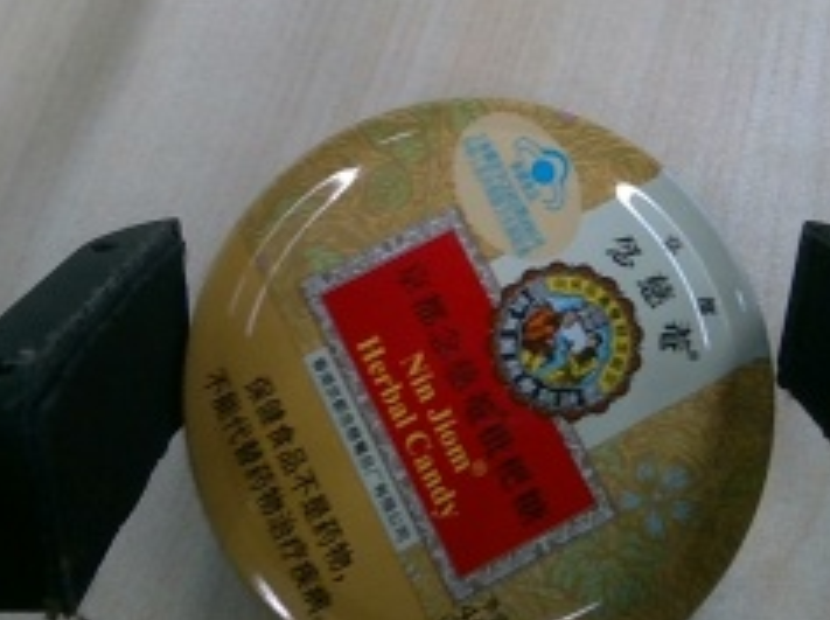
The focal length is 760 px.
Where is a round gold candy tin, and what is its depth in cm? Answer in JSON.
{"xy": [478, 390], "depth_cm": 8.9}
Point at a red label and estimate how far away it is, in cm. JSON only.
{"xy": [488, 464], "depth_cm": 8.8}
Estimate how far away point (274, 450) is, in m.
0.088
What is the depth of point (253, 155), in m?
0.118
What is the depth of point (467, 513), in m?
0.087
